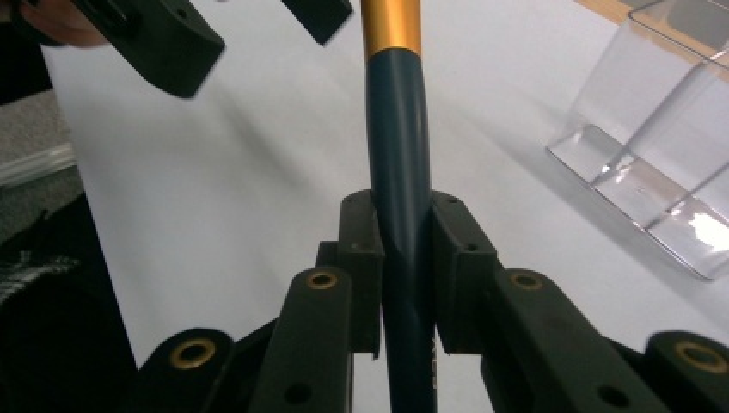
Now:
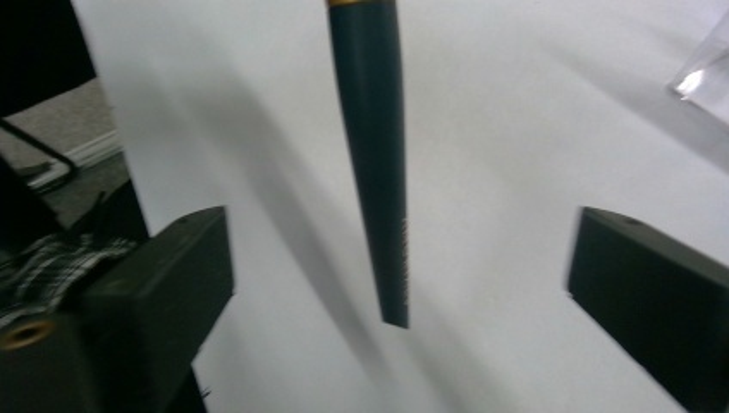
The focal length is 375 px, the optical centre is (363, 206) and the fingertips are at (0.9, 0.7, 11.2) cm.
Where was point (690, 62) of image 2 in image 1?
[561, 130]
